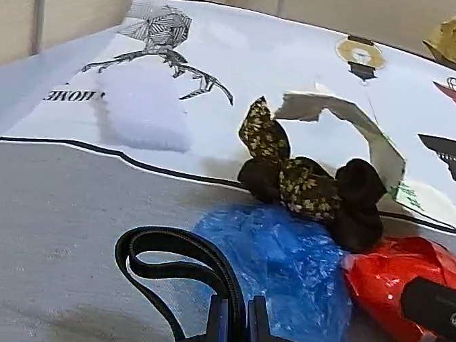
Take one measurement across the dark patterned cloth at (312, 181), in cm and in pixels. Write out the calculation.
Real size ≈ 9.9 cm
Endpoints: (238, 135), (382, 224)
Size in the image = √((382 − 238)² + (224 − 135)²) = 169 px
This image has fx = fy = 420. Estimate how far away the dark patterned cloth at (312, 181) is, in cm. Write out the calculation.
Depth = focal length × real size ÷ size in the image = 420 × 9.9 ÷ 169 = 24.6 cm
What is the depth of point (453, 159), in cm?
33.0
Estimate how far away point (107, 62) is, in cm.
38.4
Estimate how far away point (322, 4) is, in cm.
139.5
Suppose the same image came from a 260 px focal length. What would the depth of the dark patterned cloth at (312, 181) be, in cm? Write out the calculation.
Depth = focal length × real size ÷ size in the image = 260 × 9.9 ÷ 169 = 15.2 cm
